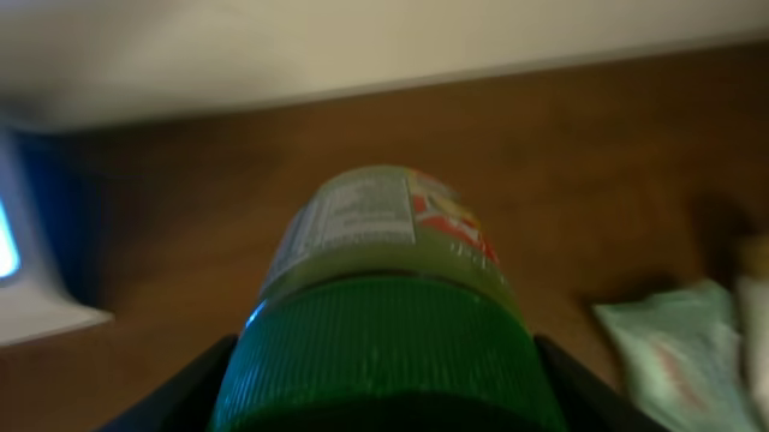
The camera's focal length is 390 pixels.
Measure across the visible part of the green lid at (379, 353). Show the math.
Actual size ≈ 5.7 cm
Opposite edges: (233, 354), (536, 353)
Apparent size = √((536 − 233)² + (354 − 353)²) = 303 px
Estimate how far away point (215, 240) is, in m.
0.28
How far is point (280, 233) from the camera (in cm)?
27.9
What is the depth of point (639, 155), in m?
0.31
